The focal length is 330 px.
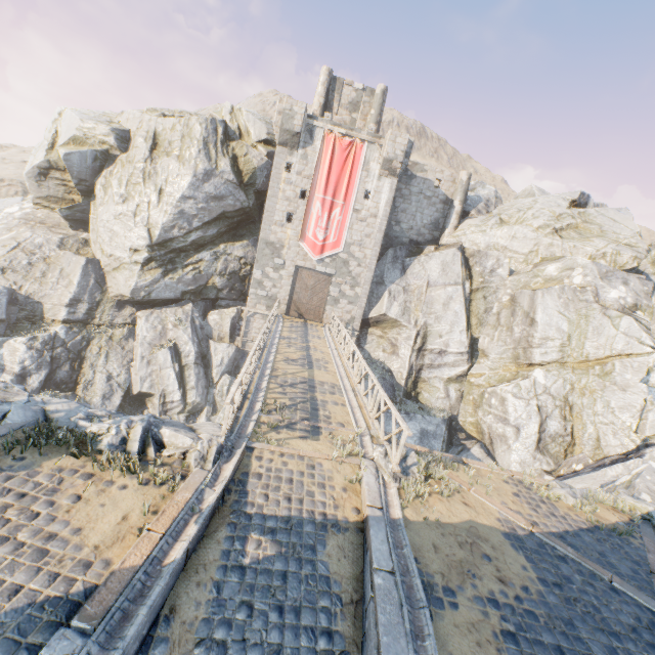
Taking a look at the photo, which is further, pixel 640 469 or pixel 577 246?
pixel 577 246

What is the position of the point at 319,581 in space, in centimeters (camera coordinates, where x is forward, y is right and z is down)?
(557, -13, 433)

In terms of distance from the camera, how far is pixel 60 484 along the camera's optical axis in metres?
5.69

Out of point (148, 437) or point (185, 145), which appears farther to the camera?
point (185, 145)

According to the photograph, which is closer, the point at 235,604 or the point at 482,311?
the point at 235,604

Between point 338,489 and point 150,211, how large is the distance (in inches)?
922

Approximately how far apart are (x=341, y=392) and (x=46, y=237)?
2655 cm

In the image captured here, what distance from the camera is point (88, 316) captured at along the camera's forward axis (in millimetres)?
23172

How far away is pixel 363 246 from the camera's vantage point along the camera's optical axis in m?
25.0

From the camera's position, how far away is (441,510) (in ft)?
24.4

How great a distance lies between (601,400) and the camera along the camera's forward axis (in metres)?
17.6

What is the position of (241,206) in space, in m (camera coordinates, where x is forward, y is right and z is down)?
(24.84, -6.56, -9.20)

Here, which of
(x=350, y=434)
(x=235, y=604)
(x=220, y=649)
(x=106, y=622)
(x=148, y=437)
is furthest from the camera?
(x=350, y=434)

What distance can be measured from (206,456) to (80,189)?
28113mm

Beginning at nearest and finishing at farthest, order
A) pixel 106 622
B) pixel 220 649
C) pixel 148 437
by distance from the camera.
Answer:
pixel 106 622
pixel 220 649
pixel 148 437

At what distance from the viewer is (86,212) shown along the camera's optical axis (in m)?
26.2

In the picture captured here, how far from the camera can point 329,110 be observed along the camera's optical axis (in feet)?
90.4

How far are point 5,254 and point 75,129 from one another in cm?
1061

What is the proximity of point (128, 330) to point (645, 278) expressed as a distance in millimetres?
34616

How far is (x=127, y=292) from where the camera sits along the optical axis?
23297 millimetres

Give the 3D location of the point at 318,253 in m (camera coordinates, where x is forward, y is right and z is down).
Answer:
(24.62, -0.65, -5.58)

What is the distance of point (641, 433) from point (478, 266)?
14.7 meters

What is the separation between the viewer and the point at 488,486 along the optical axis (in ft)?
28.6
